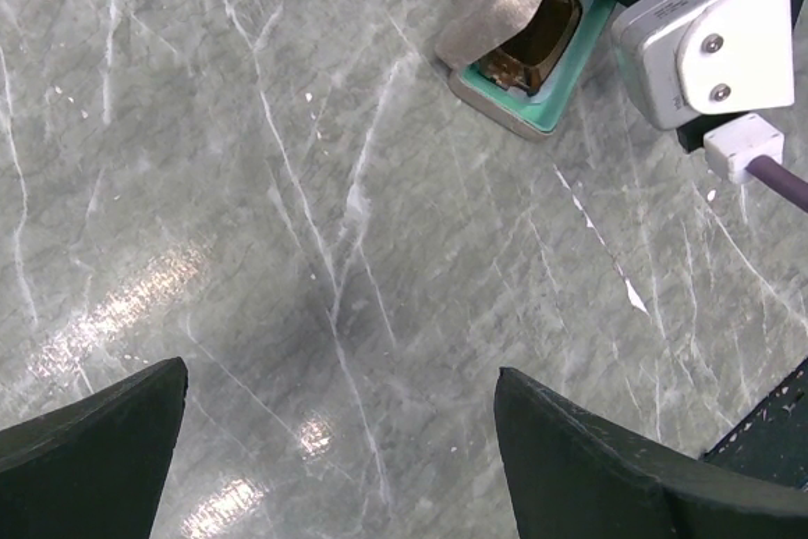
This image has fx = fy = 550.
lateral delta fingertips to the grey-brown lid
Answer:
Right: 6.3 cm.
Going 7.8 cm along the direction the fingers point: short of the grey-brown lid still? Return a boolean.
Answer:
True
